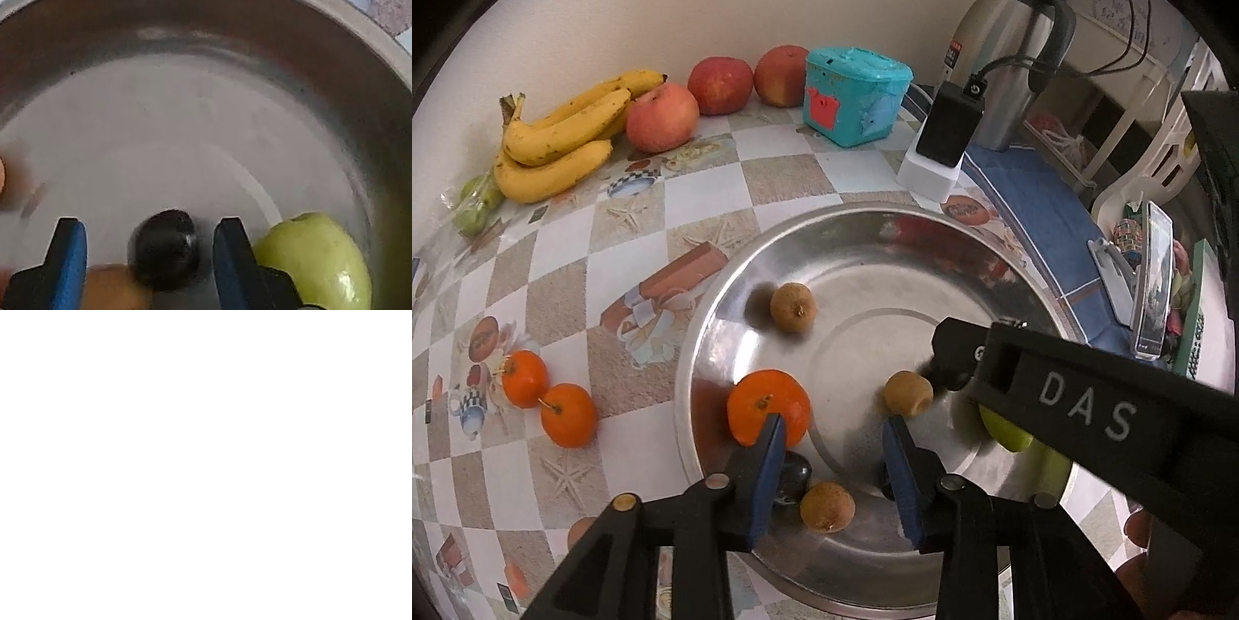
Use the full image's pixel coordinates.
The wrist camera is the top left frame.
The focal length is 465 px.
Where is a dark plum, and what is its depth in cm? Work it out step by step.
Location: (164, 247)
Edge pixels: (127, 256), (201, 246)
Span in the image = √((201 − 127)² + (256 − 246)²) = 75 px
Real span ≈ 2.2 cm
Distance from the camera = focal length × real span / span in the image = 465 × 2.2 / 75 = 13.6 cm
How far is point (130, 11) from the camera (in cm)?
17.7
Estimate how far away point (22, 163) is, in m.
0.191
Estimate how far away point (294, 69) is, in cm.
15.8
